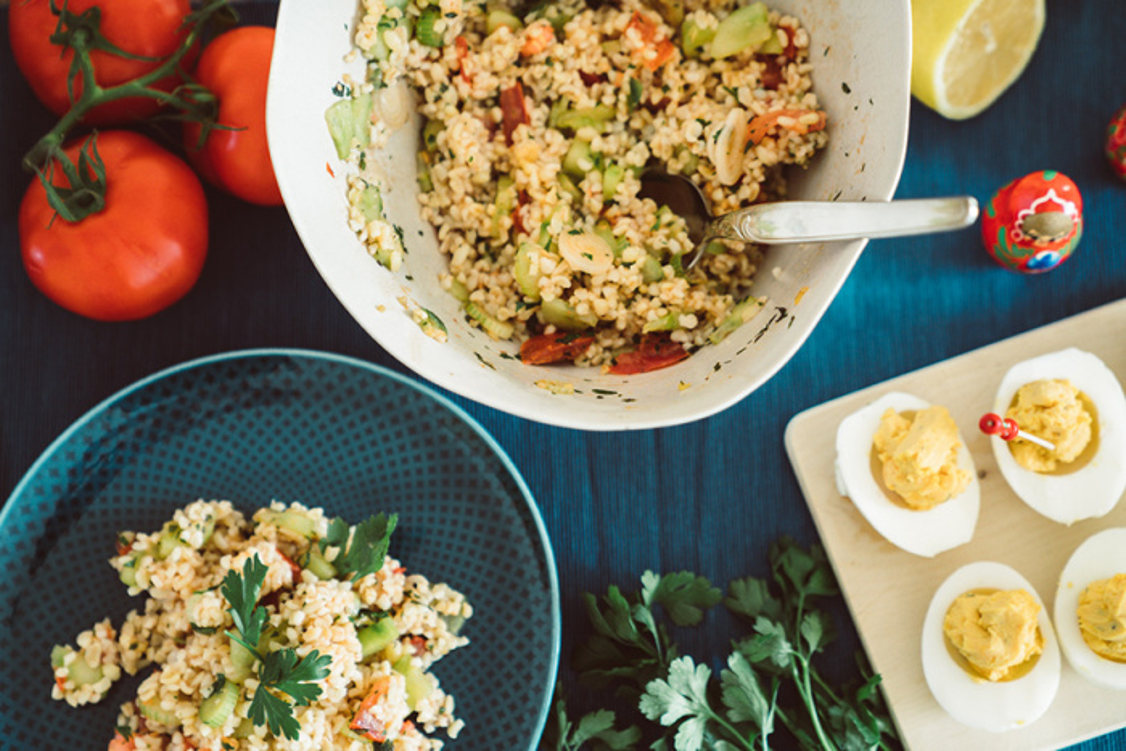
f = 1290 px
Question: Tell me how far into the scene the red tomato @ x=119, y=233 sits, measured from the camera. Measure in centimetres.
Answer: 43.8 centimetres

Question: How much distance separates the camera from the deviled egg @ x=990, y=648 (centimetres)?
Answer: 45.8 centimetres

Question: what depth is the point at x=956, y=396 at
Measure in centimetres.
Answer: 49.4 centimetres

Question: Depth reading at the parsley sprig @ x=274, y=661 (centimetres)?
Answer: 42.0 centimetres

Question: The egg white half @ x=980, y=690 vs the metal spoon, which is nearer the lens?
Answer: the metal spoon

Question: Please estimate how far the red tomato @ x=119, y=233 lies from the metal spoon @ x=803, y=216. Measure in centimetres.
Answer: 23.1 centimetres

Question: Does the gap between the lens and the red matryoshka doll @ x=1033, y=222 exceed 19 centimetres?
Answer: yes

